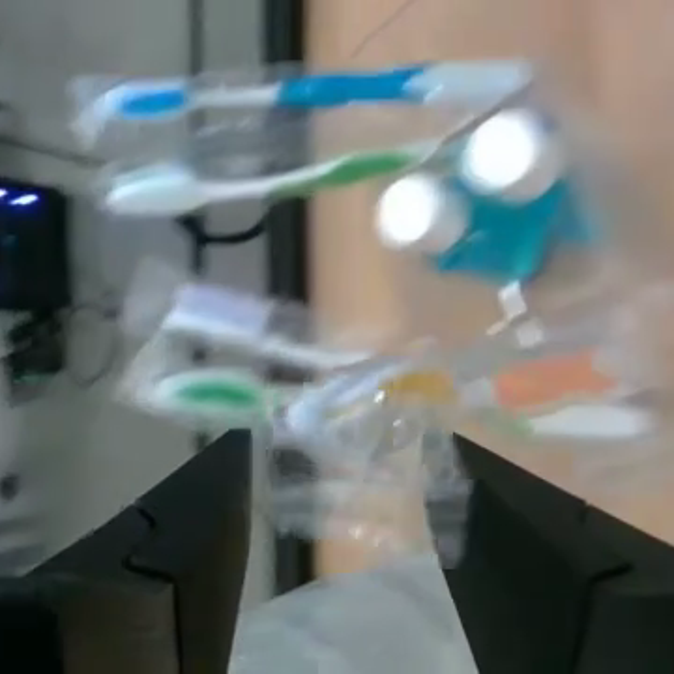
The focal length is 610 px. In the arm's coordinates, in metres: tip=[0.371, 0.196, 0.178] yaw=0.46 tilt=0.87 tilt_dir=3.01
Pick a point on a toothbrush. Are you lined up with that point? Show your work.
Toothbrush: pixel (450, 83)
Going straight down, the gripper lands at: (620, 421)
Offset right in the image ~ -0.038 m
Offset up in the image ~ 0.129 m
Image right, in the arm's axes = (cos(yaw), sin(yaw)) = (cos(0.46), sin(0.46)) = (0.896, 0.444)
Image up, in the arm's axes = (-sin(yaw), cos(yaw)) = (-0.444, 0.896)
Move = offset right * image right + offset up * image up = -0.038 * (0.896, 0.444) + 0.129 * (-0.444, 0.896) = (-0.091, 0.099) m
Goal = tip + move = (0.371, 0.196) + (-0.091, 0.099) = (0.280, 0.295) m
Length of the move = sqrt((-0.091)**2 + 0.099**2) = 0.134 m
Lined up (within 0.02 m)? 0.134 >= 0.02, so no
